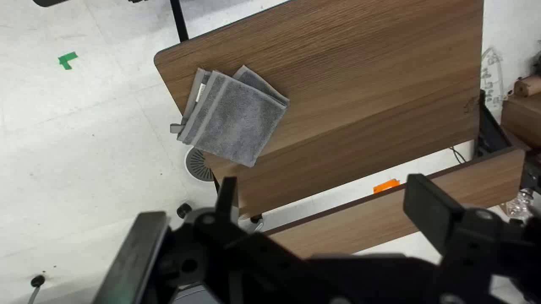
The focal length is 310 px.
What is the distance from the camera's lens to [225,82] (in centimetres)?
58.8

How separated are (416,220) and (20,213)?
1.90 m

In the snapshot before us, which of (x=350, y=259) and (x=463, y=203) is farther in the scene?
(x=463, y=203)

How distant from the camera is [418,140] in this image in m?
0.74

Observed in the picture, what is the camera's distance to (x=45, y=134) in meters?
1.33

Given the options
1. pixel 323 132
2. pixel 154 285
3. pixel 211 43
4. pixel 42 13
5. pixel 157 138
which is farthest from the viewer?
pixel 157 138

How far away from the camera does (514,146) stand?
690mm

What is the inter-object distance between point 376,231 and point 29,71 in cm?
135.8

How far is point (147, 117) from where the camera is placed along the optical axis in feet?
4.45

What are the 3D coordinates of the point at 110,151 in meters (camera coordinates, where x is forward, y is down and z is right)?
(1.419, -0.009, -0.732)

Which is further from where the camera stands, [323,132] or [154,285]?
[323,132]

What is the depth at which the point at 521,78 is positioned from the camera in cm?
160.7

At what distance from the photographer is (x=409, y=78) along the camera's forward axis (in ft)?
2.16

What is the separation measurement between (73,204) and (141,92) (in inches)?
27.73

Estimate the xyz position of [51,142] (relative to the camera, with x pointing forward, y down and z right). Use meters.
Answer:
(1.352, -0.049, -0.957)

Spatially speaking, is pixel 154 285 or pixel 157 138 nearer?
pixel 154 285

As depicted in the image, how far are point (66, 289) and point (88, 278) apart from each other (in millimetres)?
165

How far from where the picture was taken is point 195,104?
62.7 cm

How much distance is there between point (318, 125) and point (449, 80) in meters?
0.30

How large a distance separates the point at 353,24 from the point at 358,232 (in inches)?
18.05

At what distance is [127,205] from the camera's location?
5.201ft

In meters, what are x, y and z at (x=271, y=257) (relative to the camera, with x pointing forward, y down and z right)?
(0.086, 0.029, 0.000)

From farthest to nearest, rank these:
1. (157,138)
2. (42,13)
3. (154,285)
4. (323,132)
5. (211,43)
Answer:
(157,138), (42,13), (323,132), (211,43), (154,285)
